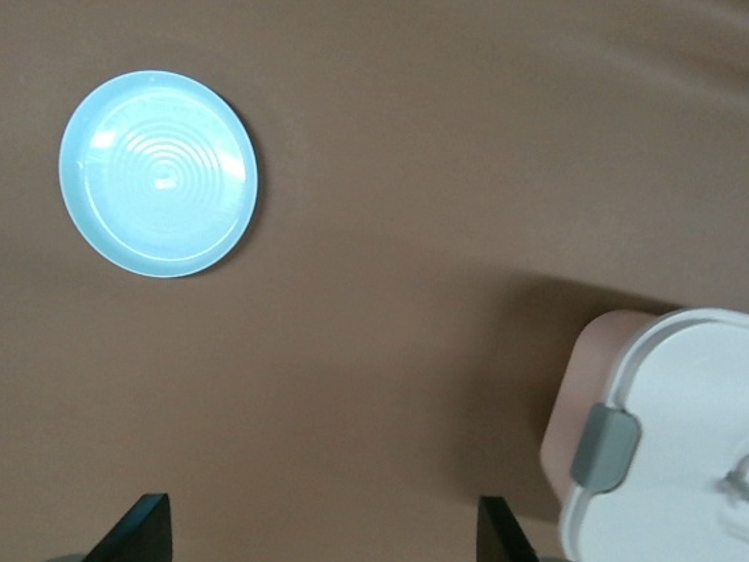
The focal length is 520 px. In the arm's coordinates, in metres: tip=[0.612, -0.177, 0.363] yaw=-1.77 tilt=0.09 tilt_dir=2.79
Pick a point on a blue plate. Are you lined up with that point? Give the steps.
Blue plate: at (156, 155)
Going straight down, the gripper lands at: (351, 325)
Gap right in the image ~ -0.181 m
Gap up in the image ~ 0.168 m
Image right, in the arm's axes = (cos(yaw), sin(yaw)) = (cos(-1.77), sin(-1.77)) = (-0.198, -0.980)
Image up, in the arm's axes = (-sin(yaw), cos(yaw)) = (0.980, -0.198)
Move = gap right * image right + gap up * image up = -0.181 * (-0.198, -0.980) + 0.168 * (0.980, -0.198) = (0.200, 0.144) m
New position = tip + move = (0.612, -0.177) + (0.200, 0.144) = (0.812, -0.033) m
Distance to move = sqrt(0.200**2 + 0.144**2) = 0.246 m
Lined up (within 0.02 m)? 0.246 >= 0.02, so no
